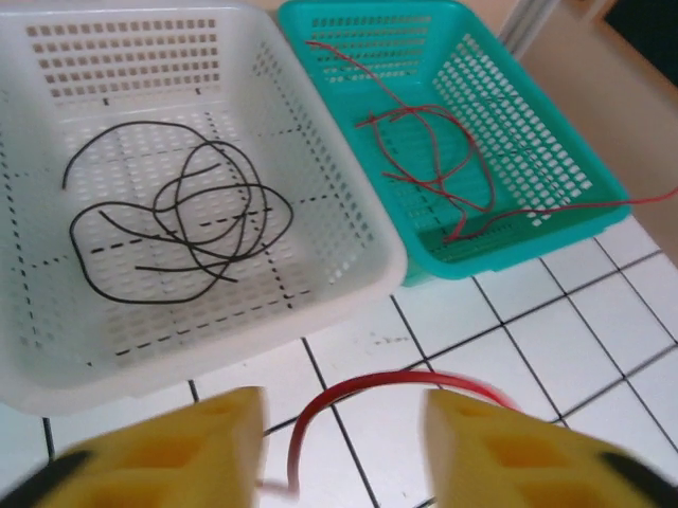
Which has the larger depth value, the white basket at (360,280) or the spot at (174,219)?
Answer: The spot at (174,219)
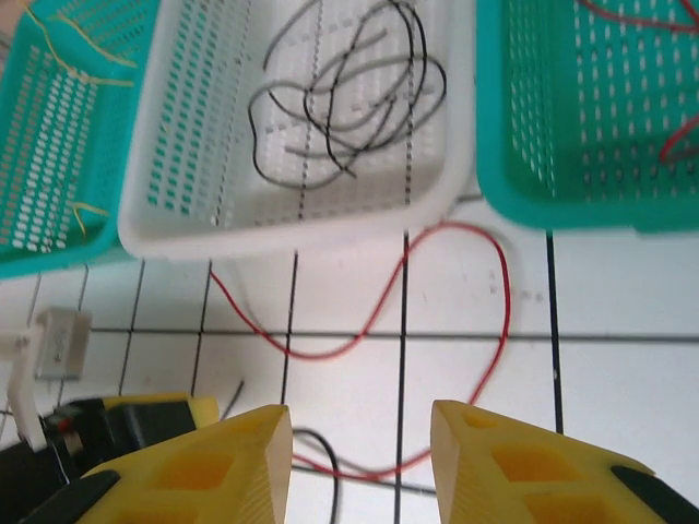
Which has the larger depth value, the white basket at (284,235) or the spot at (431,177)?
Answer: The spot at (431,177)
